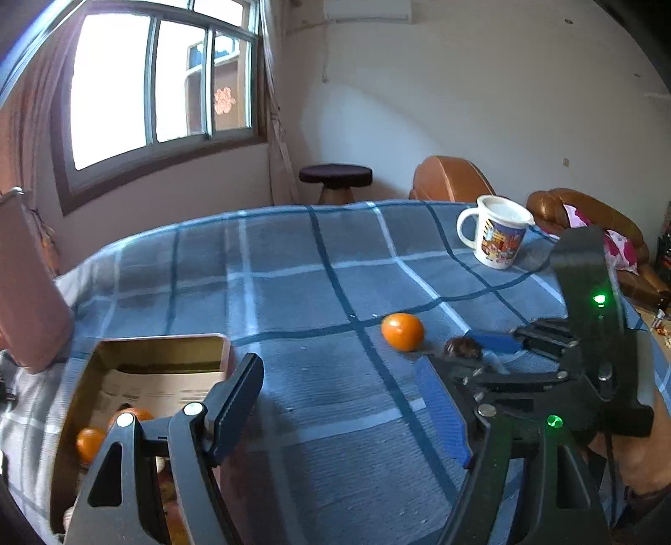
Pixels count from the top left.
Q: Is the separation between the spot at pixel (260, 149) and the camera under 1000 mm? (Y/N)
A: N
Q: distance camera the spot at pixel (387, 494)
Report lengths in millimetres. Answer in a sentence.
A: In camera coordinates, the spot at pixel (387, 494) has a depth of 125 mm.
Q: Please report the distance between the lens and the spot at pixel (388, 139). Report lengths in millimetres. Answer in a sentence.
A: Relative to the camera, the spot at pixel (388, 139) sits at a depth of 2091 mm.
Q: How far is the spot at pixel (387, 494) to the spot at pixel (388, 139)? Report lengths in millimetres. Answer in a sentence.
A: Between the spot at pixel (387, 494) and the spot at pixel (388, 139), the distance is 2530 mm.
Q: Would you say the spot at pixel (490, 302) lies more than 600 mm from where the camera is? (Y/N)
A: N
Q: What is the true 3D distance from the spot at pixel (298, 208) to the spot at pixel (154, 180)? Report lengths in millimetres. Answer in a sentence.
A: The distance separating the spot at pixel (298, 208) and the spot at pixel (154, 180) is roughly 1159 mm.
